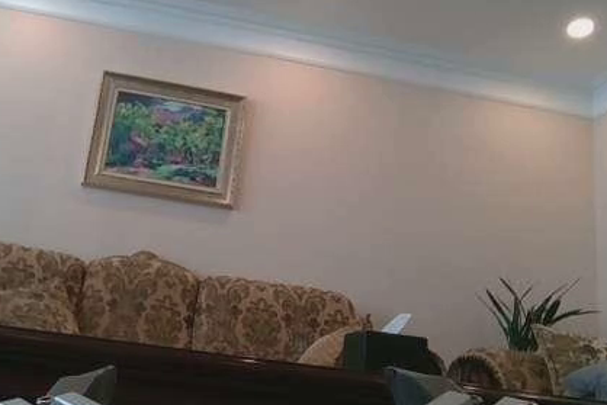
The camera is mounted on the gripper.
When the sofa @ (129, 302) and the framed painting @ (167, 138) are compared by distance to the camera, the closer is the sofa.
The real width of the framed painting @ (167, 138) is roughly eighty-two centimetres.
